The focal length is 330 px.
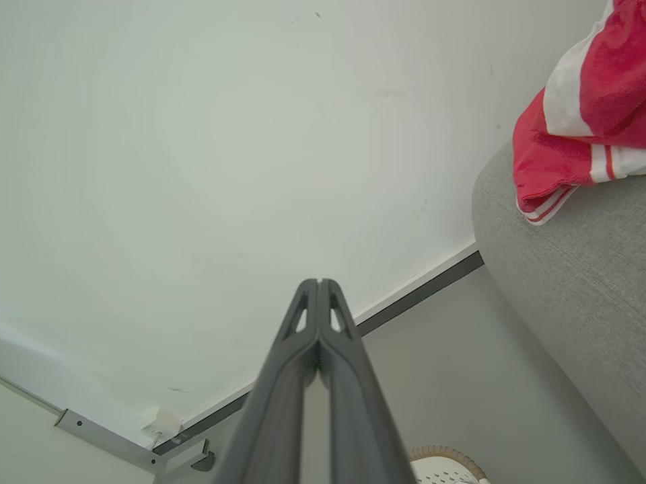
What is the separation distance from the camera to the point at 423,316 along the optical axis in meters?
0.76

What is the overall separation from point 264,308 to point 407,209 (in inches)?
15.96

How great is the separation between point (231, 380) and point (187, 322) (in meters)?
0.23

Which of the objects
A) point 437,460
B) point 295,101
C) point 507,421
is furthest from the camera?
point 295,101

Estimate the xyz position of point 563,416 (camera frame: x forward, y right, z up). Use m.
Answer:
(0.441, 0.344, -0.249)

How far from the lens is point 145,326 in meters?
0.81

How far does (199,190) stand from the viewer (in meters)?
0.66

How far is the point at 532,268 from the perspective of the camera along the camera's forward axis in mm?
298

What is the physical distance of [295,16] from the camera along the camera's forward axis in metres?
0.53

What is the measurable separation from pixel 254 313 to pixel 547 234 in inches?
25.85

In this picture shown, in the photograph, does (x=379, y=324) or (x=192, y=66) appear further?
(x=379, y=324)

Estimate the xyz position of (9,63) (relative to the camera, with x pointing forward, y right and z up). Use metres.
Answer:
(0.547, -0.529, 0.302)

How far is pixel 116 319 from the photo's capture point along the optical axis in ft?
2.61

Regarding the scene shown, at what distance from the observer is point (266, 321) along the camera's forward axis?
810 mm

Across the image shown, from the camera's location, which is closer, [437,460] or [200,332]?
[437,460]

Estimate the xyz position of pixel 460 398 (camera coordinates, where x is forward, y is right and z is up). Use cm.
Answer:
(56.3, 24.4, -27.9)

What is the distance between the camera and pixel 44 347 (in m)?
0.84

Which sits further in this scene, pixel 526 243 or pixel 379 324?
pixel 379 324

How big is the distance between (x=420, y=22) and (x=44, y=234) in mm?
835

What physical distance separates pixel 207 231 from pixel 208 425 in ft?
2.16

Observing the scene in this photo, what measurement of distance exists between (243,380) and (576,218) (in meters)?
0.88

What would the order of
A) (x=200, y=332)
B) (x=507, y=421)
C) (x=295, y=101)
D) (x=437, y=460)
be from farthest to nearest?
1. (x=200, y=332)
2. (x=295, y=101)
3. (x=507, y=421)
4. (x=437, y=460)

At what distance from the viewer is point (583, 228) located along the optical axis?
0.821 ft
